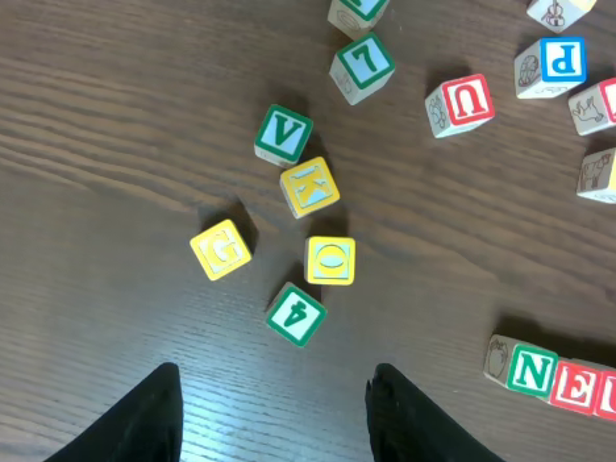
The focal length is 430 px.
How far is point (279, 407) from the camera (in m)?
0.299
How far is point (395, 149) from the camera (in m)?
0.305
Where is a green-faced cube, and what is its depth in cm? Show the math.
Position in the image: (363, 63)
Edge pixels: (337, 84), (386, 52)
Span in pixels = √((386 - 337)² + (84 - 52)²) = 59 px
Actual span ≈ 3.7 cm
Distance from the camera = focal length × actual span / span in pixels = 430 × 3.7 / 59 = 27.0 cm
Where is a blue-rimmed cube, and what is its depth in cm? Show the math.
Position in the image: (550, 66)
Edge pixels: (551, 38), (551, 98)
Span in pixels = 98 - 38 = 60 px
Actual span ≈ 3.9 cm
Distance from the camera = focal length × actual span / span in pixels = 430 × 3.9 / 60 = 27.9 cm
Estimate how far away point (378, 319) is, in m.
0.301
